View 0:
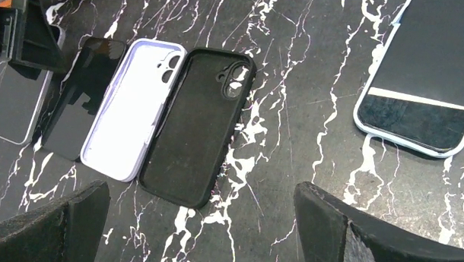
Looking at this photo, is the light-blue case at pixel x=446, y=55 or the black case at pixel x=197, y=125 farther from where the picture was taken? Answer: The black case
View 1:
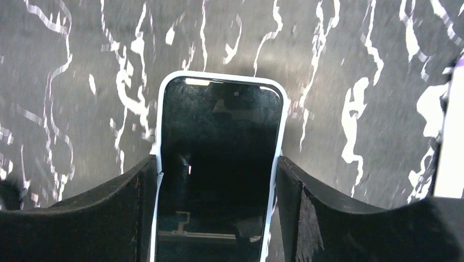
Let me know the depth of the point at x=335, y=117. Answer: ~150 millimeters
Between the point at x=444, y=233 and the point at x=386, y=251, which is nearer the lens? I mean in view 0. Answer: The point at x=386, y=251
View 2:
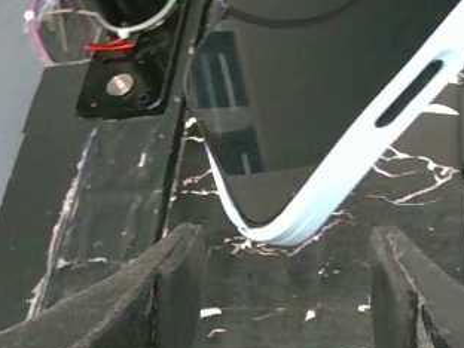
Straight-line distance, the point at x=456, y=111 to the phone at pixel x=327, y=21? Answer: ~262 millimeters
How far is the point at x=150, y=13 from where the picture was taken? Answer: ~490 millimeters
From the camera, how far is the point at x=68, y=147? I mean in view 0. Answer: ~361 millimeters
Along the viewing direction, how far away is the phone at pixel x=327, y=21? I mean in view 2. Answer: ~149 millimeters
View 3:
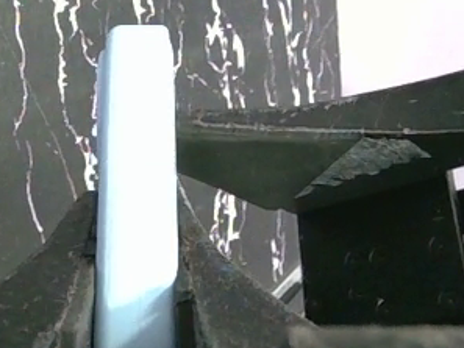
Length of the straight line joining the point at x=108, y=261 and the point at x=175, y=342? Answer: ~15 millimeters
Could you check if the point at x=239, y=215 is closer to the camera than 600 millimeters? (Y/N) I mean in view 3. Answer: Y
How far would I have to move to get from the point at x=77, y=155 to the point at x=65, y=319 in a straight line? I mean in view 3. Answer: ~261 millimeters
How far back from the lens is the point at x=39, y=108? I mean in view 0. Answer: ~372 millimeters
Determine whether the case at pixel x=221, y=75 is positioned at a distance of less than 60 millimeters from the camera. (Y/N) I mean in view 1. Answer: N
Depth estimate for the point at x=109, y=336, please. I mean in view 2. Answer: ~89 millimeters
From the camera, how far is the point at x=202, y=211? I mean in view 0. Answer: ~286 millimeters
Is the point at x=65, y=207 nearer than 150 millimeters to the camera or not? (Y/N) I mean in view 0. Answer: Y
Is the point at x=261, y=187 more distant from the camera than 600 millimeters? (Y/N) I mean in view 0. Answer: N
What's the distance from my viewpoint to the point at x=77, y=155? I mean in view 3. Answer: ~332 millimeters
